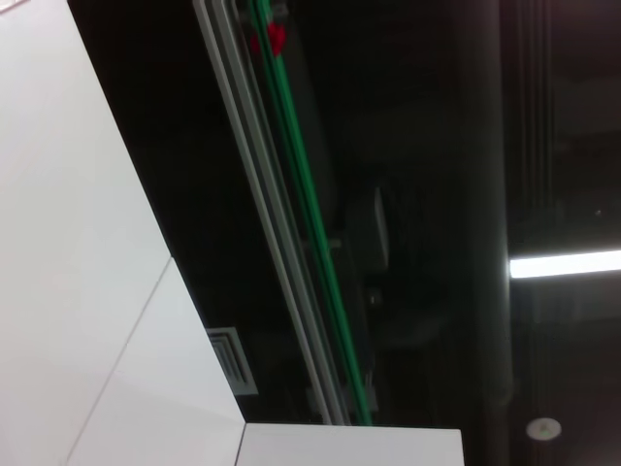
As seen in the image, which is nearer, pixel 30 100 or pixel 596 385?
pixel 30 100

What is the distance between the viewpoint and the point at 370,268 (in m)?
2.969

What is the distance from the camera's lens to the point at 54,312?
1.971 ft

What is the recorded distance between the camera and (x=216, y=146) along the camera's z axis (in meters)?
2.572

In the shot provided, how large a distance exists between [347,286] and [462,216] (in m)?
0.678

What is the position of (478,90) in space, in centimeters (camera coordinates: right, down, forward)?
(72.0, -59.9, 245.5)

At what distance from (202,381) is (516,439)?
133.03 inches

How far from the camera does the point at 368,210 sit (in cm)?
279.5

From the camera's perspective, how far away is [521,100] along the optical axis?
97.86 inches

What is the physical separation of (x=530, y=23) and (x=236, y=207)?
4.718ft

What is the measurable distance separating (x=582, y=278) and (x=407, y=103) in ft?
4.293

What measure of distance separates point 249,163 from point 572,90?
1353 millimetres

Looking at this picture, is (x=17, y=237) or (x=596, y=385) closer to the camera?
(x=17, y=237)

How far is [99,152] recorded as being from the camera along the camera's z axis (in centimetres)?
73.1

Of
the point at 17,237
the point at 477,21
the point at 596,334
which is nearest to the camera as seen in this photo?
the point at 17,237

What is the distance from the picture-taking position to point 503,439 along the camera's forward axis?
3.783m

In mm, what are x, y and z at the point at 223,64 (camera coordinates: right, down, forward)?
(-297, -632, 2188)

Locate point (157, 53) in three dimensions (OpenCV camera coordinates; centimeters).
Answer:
(-58.7, -73.0, 238.6)

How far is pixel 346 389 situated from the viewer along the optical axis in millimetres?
3472

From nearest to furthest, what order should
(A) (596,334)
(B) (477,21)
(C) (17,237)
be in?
(C) (17,237) < (B) (477,21) < (A) (596,334)

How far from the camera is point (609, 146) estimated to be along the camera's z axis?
2554 millimetres

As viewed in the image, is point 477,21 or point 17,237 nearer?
point 17,237

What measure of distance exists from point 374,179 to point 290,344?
1039 mm
